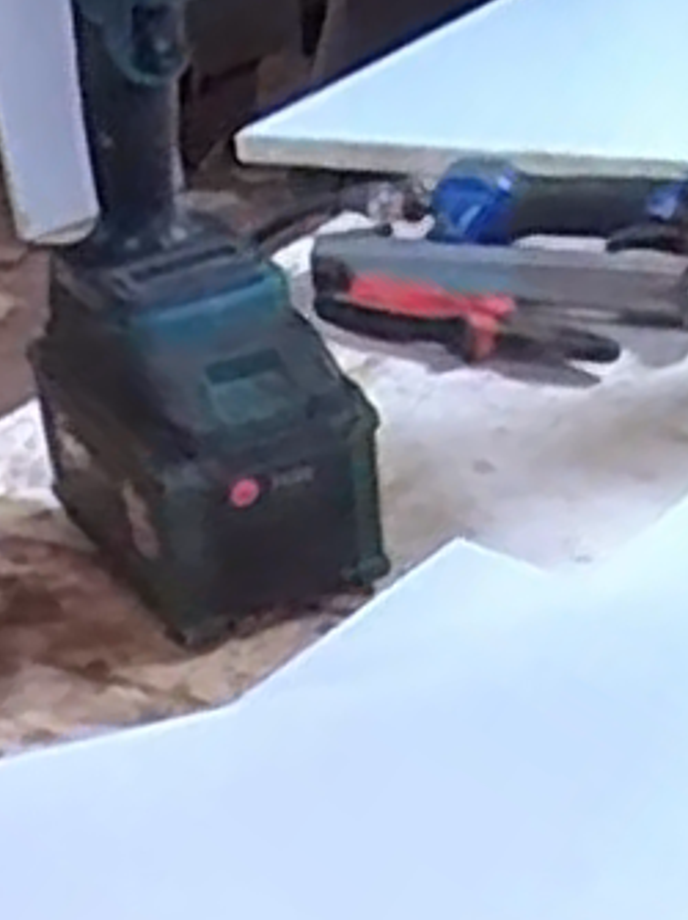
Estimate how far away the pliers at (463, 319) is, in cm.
85.8
